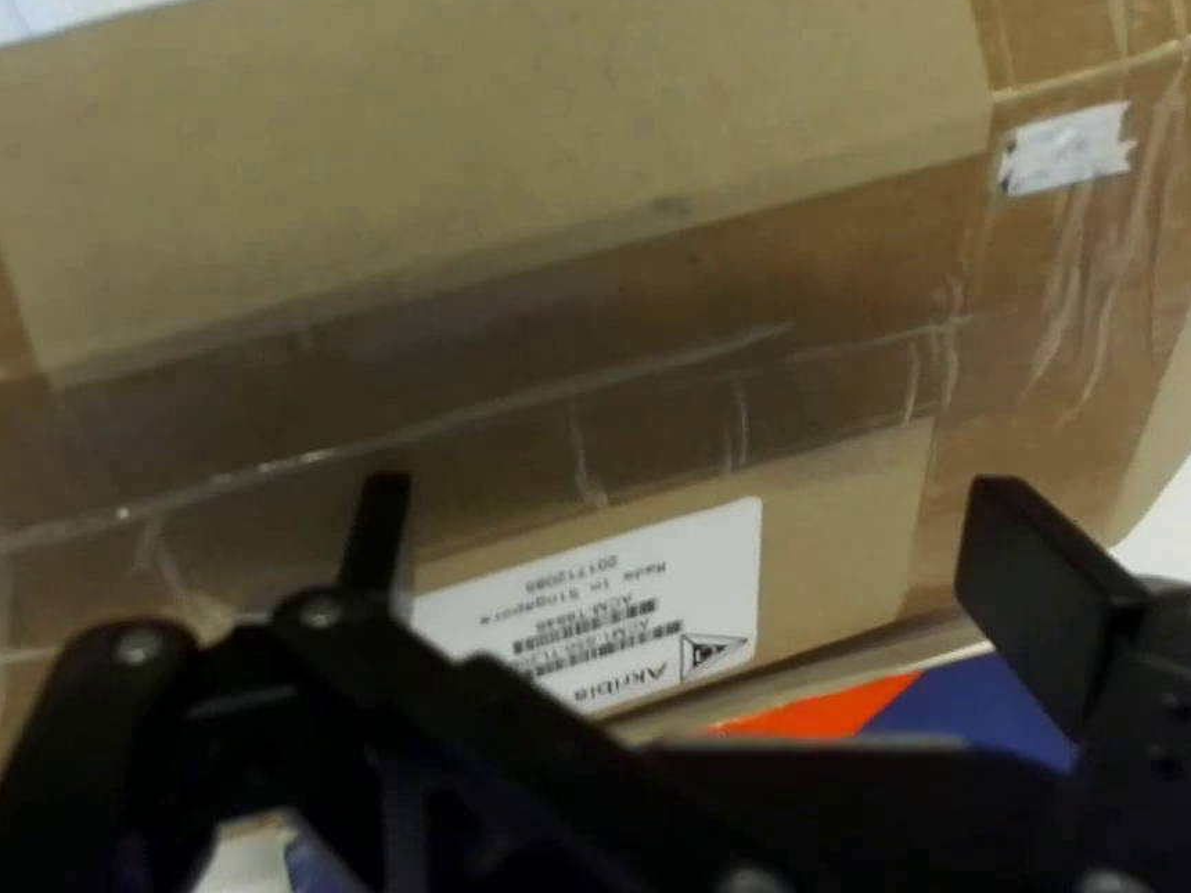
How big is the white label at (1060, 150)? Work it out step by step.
Real size ≈ 1.8 cm
Edges: (1003, 164), (1120, 137)
Apparent size = √((1120 − 1003)² + (164 − 137)²) = 120 px
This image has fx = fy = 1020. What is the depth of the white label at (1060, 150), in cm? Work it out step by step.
Distance from the camera = focal length × real size ÷ apparent size = 1020 × 1.8 ÷ 120 = 15.3 cm
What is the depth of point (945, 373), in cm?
16.4
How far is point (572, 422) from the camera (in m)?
0.15
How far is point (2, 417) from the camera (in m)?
0.13
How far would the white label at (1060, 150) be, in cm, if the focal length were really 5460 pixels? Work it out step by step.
Distance from the camera = focal length × real size ÷ apparent size = 5460 × 1.8 ÷ 120 = 81.9 cm
